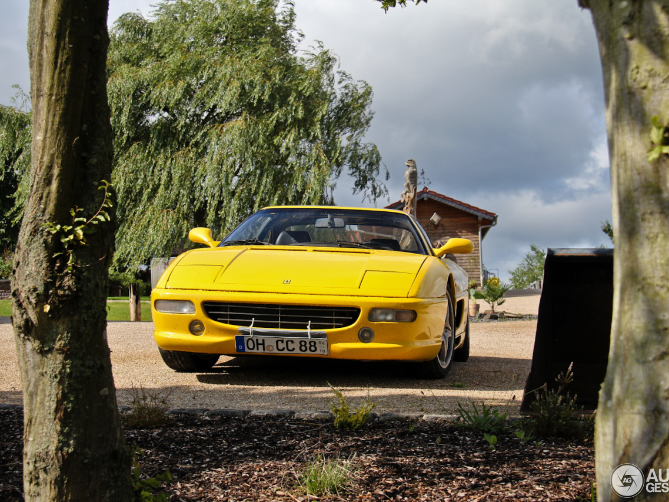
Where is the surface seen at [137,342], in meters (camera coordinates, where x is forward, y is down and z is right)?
(8.14, 1.22, -2.64)

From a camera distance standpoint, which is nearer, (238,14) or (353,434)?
(353,434)

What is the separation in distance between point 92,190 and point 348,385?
324cm

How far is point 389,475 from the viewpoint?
233 cm

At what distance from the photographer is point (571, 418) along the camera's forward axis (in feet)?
9.73

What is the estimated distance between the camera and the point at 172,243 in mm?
16078

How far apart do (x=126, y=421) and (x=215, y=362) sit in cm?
236

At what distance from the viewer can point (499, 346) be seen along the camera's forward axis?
8.52 metres

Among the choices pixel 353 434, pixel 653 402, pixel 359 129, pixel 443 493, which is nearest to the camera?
pixel 653 402

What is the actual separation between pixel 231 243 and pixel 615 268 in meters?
4.25

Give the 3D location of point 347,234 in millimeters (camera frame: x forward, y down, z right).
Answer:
(5692, -154, 120)

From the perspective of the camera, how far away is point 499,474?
235 centimetres

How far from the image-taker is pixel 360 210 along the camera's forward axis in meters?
6.01

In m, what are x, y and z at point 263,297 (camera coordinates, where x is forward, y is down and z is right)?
(4.29, 0.33, -0.50)

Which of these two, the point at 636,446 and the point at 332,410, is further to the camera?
the point at 332,410

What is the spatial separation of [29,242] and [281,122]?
15.4 m

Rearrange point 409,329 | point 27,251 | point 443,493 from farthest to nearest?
point 409,329, point 443,493, point 27,251

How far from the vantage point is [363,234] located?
5789 millimetres

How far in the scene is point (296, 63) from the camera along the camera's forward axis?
17979 mm

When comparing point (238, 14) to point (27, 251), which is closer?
point (27, 251)

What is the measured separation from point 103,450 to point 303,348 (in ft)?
8.22

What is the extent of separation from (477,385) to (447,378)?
363 millimetres

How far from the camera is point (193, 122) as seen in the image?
56.2 feet
